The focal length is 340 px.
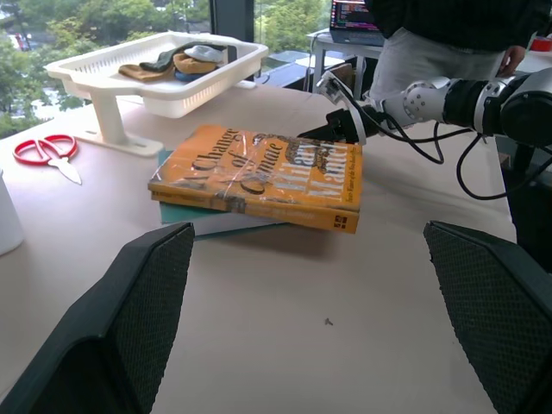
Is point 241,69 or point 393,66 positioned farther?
point 393,66

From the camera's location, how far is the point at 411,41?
0.90 metres

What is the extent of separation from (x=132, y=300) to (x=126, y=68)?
727mm

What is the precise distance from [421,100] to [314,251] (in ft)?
0.83

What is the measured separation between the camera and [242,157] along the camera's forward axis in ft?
1.39

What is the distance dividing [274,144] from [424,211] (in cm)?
21.7

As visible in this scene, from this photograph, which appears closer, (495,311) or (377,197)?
(495,311)

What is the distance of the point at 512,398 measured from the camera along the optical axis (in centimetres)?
6.4

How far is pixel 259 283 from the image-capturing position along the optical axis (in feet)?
1.10

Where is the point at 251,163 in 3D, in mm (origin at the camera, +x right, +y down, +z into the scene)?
(-28, -56, 412)

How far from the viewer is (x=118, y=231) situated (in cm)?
38.2

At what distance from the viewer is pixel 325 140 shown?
0.51m

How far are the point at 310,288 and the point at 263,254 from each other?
0.216ft

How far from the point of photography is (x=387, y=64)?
932 mm

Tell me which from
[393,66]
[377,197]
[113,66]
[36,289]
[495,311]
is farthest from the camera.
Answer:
[393,66]

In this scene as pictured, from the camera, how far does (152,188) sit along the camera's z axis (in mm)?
373

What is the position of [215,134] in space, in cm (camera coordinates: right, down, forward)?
(-8.1, -10.2, 46.5)

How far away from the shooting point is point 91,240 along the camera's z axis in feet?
1.21

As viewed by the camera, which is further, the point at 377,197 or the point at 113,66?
the point at 113,66

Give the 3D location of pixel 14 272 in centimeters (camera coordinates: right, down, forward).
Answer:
(-25.3, 6.1, 32.9)

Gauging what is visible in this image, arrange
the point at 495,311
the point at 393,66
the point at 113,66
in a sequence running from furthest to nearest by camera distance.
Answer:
the point at 393,66
the point at 113,66
the point at 495,311

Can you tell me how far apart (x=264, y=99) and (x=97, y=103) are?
344 millimetres

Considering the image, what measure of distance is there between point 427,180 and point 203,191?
1.110 feet
